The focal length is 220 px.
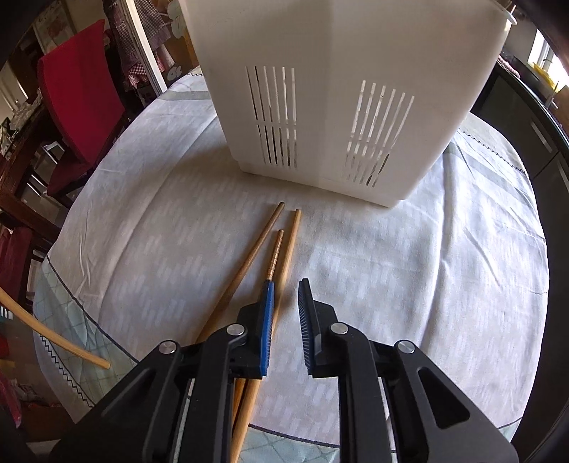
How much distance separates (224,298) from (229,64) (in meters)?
0.134

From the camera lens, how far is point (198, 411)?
0.038m

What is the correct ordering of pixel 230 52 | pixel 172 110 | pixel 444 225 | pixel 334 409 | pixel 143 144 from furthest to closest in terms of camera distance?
1. pixel 172 110
2. pixel 143 144
3. pixel 444 225
4. pixel 334 409
5. pixel 230 52

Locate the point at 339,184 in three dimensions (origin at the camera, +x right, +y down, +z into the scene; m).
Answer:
(0.039, -0.035, 0.146)

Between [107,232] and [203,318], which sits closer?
[203,318]

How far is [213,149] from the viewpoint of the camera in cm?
18.6

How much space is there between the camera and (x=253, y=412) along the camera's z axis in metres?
0.104

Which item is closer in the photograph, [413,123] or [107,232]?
[413,123]

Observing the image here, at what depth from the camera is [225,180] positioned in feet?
0.560

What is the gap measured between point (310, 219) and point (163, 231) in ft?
0.376

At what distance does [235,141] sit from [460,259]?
0.635ft

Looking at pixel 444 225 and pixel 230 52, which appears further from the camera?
pixel 444 225

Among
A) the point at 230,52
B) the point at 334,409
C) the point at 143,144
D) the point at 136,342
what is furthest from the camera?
the point at 143,144

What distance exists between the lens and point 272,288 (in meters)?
0.117

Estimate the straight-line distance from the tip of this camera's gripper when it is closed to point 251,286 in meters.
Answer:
0.022

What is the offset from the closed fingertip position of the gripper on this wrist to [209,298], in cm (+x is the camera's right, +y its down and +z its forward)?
(-4.9, 0.5, 0.6)

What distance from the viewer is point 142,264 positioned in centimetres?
14.6

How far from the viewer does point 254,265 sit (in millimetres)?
142

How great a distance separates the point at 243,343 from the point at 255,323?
0.012 m

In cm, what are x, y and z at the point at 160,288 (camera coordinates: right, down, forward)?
(-8.8, 3.9, 13.9)

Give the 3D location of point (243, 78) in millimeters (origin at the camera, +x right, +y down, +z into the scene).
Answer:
(-19, -77, 87)

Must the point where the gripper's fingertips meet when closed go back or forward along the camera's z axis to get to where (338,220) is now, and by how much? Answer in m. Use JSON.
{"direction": "forward", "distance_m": 0.021}

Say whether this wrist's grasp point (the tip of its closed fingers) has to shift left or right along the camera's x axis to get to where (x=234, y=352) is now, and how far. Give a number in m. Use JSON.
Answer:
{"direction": "left", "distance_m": 0.018}

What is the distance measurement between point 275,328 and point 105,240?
175mm

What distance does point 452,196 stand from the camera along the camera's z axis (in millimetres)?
154

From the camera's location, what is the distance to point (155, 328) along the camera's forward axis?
0.127 m

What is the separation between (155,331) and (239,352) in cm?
10.0
